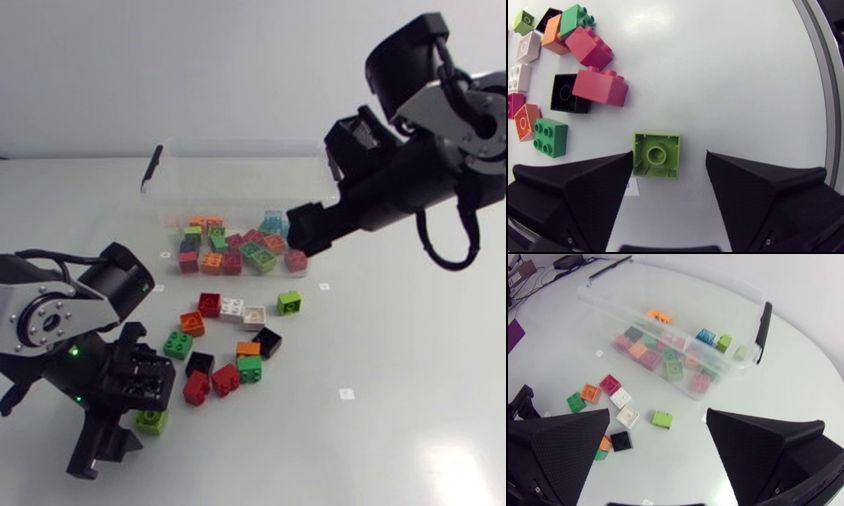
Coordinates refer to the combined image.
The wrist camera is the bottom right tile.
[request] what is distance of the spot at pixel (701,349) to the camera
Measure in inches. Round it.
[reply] 6 inches
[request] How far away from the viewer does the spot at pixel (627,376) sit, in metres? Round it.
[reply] 0.32 metres
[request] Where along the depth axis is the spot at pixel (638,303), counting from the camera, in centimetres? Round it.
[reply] 34 centimetres
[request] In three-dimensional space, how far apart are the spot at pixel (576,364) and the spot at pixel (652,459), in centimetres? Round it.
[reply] 28 centimetres
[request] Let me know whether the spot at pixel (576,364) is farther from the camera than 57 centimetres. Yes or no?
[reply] no
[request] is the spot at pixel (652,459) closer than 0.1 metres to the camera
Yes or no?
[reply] no
